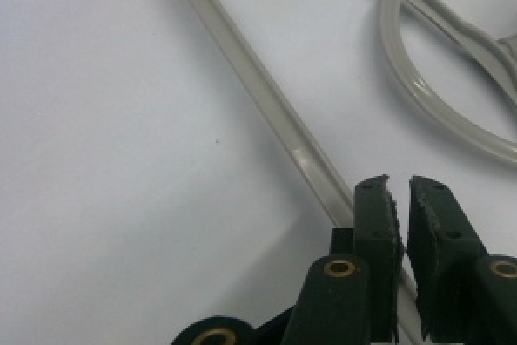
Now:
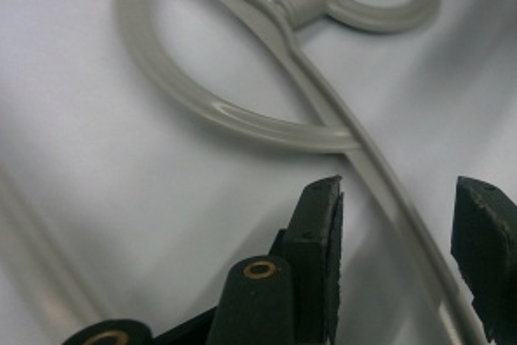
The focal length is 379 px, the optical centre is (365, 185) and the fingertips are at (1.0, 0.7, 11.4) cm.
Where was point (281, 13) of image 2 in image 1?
[507, 52]
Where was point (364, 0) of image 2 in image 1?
out of view
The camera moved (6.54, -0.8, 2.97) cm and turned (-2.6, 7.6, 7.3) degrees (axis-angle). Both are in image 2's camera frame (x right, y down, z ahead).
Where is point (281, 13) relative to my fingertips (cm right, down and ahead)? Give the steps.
In image 1: (507, 52)
Lens distortion: small
With the camera's turn undone = (507, 52) rotated by (2.6, -7.6, -7.3) degrees = (436, 24)
Shift in x = 436 - 281 = 155 px
Pixels from centre = 436 - 365 = 71 px
Depth = (focal length * move right - pixels from centre * move ahead) / shift = (379 * 6.54 - 71 * 2.97) / 155 = (2478.66 - 210.87) / 155 = 2267.79 / 155 = 14.6 cm
Right of the camera = (x - centre x) * depth / focal length = (281 - 365) * 14.6 / 379 = -3.2 cm
Down from the camera = (y - centre y) * depth / focal length = (13 - 185) * 14.6 / 379 = -6.6 cm
From the fingertips = (right, down, depth) - fingertips = (-3.2, -6.6, 14.6) - (1.0, 0.7, 11.4) = (-4.2, -7.3, 3.2) cm
Between the fingers? no
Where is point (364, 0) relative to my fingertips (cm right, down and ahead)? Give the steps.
In image 1: out of view, so can't triangulate
Depth ~ 17.0 cm
Right of the camera = (x - centre x) * depth / focal length = (364 - 365) * 17.0 / 379 = 0.0 cm
Down from the camera = (y - centre y) * depth / focal length = (0 - 185) * 17.0 / 379 = -8.3 cm
From the fingertips = (right, down, depth) - fingertips = (0.0, -8.3, 17.0) - (1.0, 0.7, 11.4) = (-1.0, -9.0, 5.6) cm
Between the fingers? no
